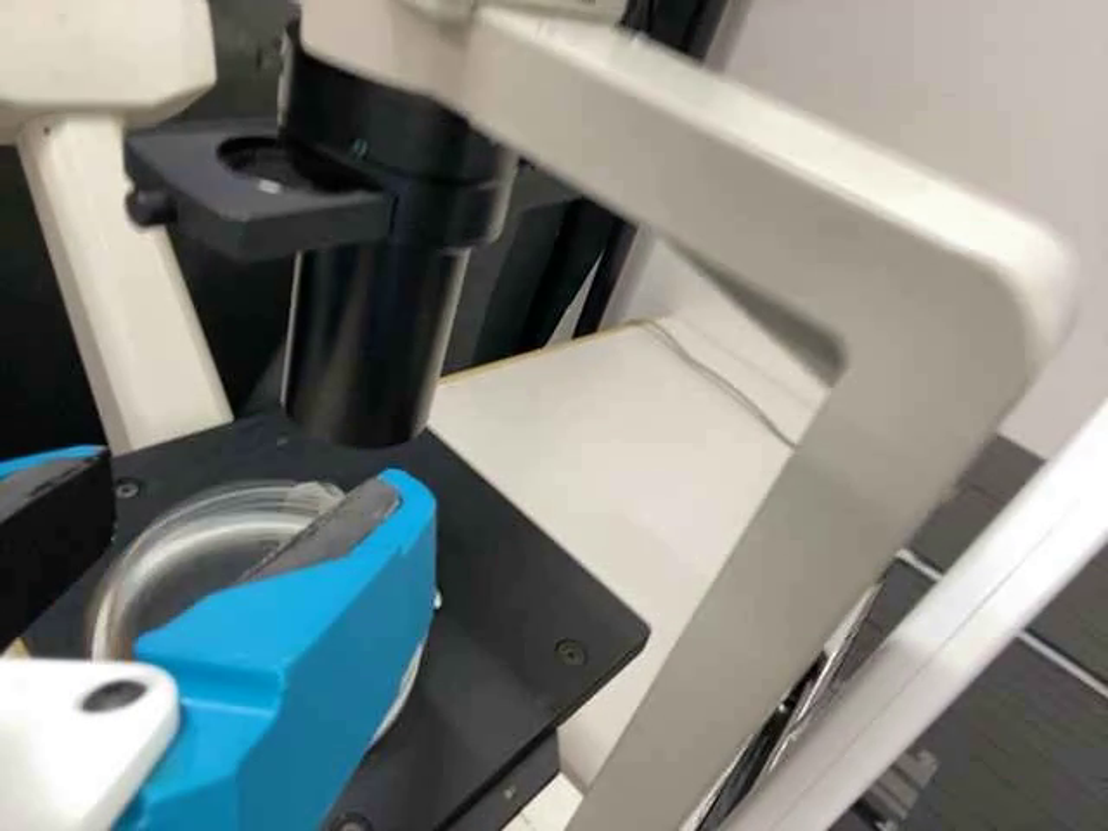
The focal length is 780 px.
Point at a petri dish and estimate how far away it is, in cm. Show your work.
Location: (193, 539)
Opposite edges: (87, 630), (289, 481)
Span in the image = sqrt((289 - 87)^2 + (630 - 481)^2) = 251 px
Real span ≈ 8.7 cm
Depth = focal length * real span / span in the image = 780 * 8.7 / 251 = 27.0 cm
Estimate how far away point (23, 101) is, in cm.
29.7
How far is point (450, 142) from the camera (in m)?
0.17
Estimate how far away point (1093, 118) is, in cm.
71.9
